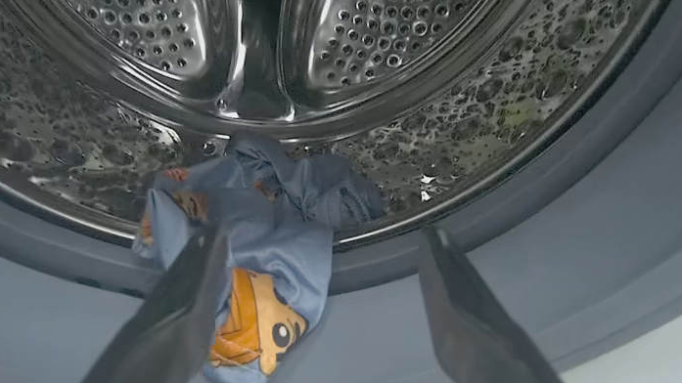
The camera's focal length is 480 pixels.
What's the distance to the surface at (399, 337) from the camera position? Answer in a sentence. The scene depth at the surface at (399, 337) is 16.9 cm.
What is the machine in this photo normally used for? It is normally used for washing clothes.
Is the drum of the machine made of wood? No, it's shiny metal.
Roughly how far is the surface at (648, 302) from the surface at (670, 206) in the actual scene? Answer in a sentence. From the surface at (648, 302) to the surface at (670, 206) it is 2.5 cm.
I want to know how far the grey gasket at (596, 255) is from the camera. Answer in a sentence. The grey gasket at (596, 255) has a depth from the camera of 13.1 cm.
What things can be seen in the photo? A metal drum, a grey rubber seal, a blue printed cloth and two dark gripper fingers.
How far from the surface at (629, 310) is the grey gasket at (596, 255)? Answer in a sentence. The estimated distance from the surface at (629, 310) to the grey gasket at (596, 255) is 1.6 cm.
